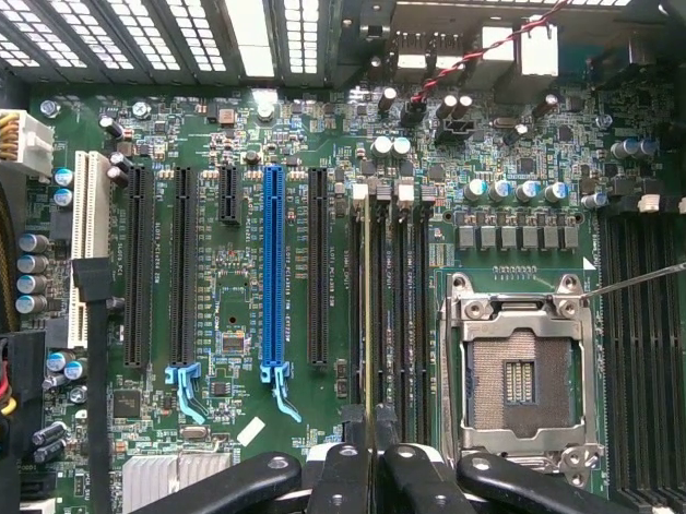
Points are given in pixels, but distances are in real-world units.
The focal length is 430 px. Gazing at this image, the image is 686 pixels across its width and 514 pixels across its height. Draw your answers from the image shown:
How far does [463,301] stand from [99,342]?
0.539 feet

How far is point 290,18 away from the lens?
0.159 metres

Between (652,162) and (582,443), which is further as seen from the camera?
(652,162)

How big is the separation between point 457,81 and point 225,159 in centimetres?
12.0

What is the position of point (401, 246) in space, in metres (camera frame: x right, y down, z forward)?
(0.028, -0.005, 0.206)

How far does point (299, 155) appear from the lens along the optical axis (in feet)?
0.684

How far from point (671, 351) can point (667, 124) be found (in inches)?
4.57

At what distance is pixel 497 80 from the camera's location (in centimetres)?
20.9

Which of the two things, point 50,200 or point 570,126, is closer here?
point 50,200

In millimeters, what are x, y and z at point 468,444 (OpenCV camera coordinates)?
(58, 87, 197)

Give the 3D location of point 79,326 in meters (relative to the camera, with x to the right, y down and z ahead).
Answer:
(-0.112, 0.030, 0.181)

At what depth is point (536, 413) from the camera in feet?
0.663

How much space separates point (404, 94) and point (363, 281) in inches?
3.74

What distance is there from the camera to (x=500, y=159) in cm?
21.5

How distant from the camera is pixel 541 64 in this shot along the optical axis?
190 millimetres

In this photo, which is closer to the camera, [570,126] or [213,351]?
[213,351]

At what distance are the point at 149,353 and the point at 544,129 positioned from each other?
221 mm

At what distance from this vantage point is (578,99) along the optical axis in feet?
0.726

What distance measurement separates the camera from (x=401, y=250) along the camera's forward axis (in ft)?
0.676

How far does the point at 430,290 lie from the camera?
0.207 m

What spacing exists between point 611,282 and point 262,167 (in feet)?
0.592
